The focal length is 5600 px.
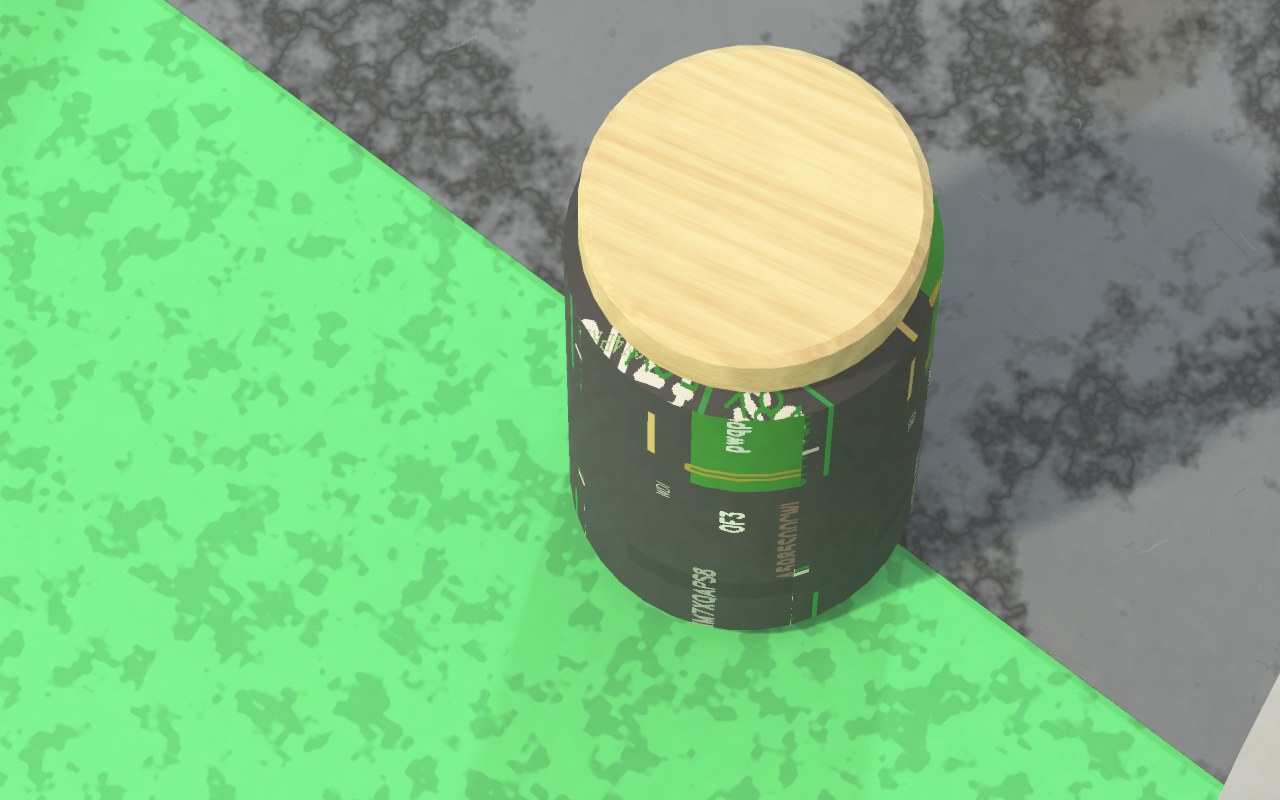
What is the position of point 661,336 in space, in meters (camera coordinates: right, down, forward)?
(0.004, -0.012, 1.031)

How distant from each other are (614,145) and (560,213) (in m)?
0.148

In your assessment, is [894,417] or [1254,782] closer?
[1254,782]

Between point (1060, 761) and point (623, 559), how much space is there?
3.89 inches

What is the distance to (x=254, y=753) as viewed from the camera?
1.146m

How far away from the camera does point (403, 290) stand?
1.186 meters

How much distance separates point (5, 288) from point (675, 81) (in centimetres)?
19.9

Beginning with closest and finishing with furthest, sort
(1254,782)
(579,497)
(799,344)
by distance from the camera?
(1254,782), (799,344), (579,497)

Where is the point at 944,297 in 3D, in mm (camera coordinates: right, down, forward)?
(64, -22, 1184)

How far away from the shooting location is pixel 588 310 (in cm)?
105.2

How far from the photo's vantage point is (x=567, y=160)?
3.926 feet

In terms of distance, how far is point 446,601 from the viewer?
45.62 inches

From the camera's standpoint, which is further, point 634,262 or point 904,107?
point 904,107

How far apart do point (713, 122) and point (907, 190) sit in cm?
3.9

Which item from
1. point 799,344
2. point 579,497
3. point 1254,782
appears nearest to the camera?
point 1254,782

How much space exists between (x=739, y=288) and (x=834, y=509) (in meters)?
0.079

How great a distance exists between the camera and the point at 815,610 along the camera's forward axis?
1147mm

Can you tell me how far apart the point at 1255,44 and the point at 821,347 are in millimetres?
214

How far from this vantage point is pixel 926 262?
3.427 feet

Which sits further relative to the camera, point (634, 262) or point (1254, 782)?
point (634, 262)

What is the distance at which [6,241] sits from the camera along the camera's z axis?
119.0 centimetres

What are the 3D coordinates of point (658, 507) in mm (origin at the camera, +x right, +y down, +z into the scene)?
(4, 21, 1099)

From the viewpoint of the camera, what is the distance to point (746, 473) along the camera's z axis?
1070 millimetres
